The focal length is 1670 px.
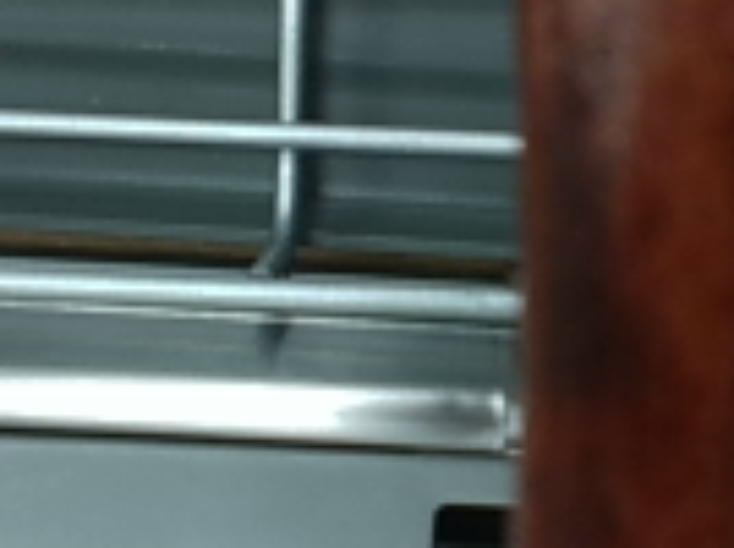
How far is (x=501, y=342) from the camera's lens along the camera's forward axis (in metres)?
0.20

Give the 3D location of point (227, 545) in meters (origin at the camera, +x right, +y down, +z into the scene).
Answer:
(-0.014, 0.028, 0.174)

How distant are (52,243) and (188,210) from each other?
2.1 cm

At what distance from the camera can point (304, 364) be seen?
180mm

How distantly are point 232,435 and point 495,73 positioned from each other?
93 millimetres

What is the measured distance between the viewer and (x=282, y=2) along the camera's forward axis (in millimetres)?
237

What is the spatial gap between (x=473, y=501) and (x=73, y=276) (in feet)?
0.21

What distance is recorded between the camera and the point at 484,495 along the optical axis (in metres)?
0.17

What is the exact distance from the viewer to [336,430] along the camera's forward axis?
0.17 meters

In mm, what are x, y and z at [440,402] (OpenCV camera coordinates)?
(8, 13, 171)

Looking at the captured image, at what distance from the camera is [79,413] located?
17.2cm

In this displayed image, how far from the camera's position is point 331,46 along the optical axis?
0.25 m

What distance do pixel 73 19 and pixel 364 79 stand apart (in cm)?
4.3

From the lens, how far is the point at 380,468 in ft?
0.56

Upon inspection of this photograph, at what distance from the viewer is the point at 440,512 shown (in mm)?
176

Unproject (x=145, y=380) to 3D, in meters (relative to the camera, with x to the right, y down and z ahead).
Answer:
(-0.022, 0.011, 0.171)

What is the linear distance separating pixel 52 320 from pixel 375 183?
6.3cm
